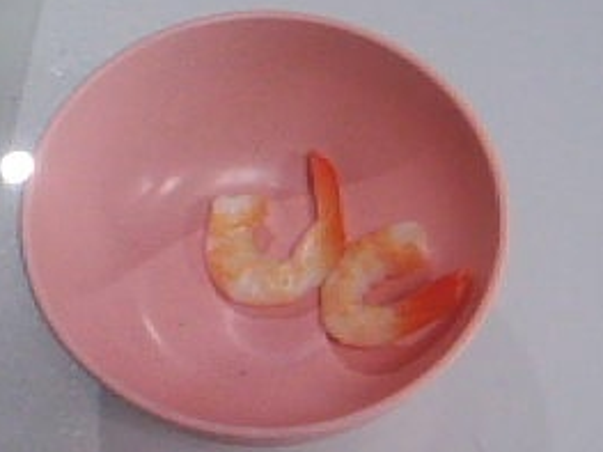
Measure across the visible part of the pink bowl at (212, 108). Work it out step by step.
True span ≈ 13.3 cm
Edge pixels: (24, 226), (505, 226)
Span in pixels = 505 - 24 = 481 px
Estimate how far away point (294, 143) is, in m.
0.366
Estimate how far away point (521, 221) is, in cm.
37.5
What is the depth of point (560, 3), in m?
0.414
